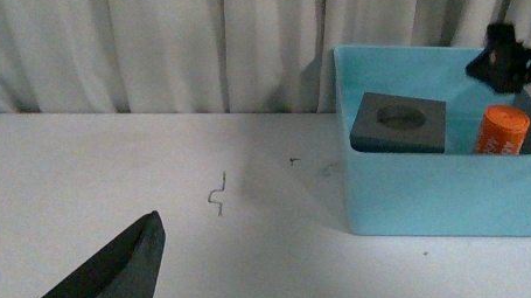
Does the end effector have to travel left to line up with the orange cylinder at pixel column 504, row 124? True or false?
false
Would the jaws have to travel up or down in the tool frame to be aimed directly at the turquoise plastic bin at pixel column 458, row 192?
down
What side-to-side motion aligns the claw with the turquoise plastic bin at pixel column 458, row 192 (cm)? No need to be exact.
right by 13 centimetres
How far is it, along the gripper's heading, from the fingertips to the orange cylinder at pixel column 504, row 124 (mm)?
303 millimetres
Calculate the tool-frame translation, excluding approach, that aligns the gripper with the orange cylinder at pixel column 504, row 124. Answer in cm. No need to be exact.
right by 19 centimetres, then down by 16 centimetres
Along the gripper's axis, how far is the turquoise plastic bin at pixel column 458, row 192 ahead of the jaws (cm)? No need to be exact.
25 centimetres
